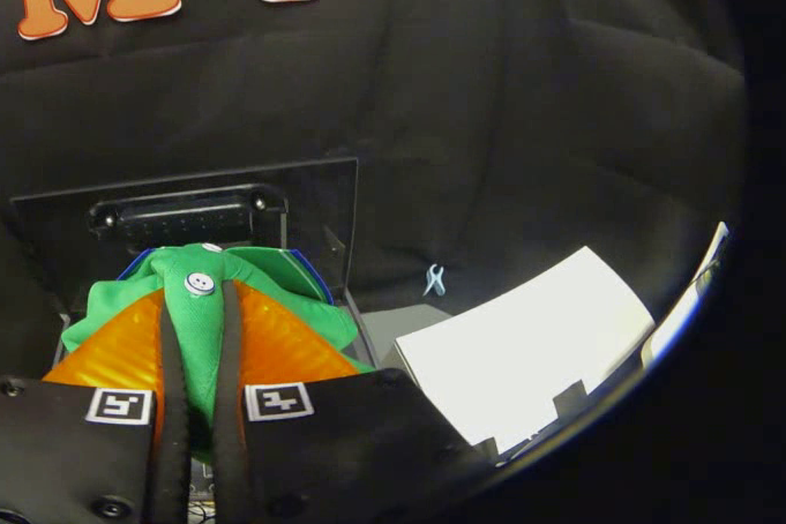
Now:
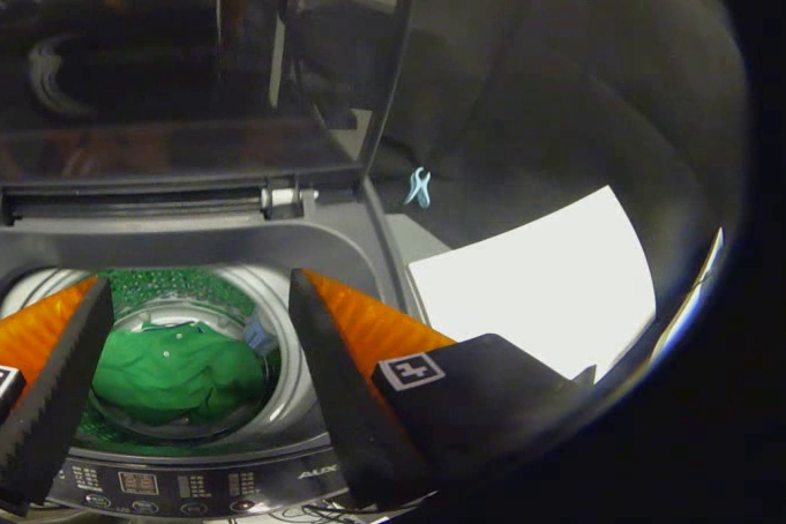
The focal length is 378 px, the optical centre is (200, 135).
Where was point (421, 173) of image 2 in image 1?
[435, 269]
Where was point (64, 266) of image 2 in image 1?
hidden
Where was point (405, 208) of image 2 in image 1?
[424, 298]
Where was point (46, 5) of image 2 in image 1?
[164, 226]
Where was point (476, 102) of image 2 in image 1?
[471, 202]
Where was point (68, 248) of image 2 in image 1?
hidden
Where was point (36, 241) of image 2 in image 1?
hidden
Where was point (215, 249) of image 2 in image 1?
hidden
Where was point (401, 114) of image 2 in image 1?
[407, 226]
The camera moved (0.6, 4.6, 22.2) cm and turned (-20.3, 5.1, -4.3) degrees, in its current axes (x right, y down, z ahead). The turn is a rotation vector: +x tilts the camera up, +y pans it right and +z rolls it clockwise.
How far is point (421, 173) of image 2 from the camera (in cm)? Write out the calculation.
In image 1: (435, 269)
Lens distortion: too large to triangulate
Depth by eye ≈ 99.0 cm
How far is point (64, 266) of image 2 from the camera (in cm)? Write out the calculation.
In image 1: hidden, so can't triangulate
Depth by eye ≈ 32.3 cm
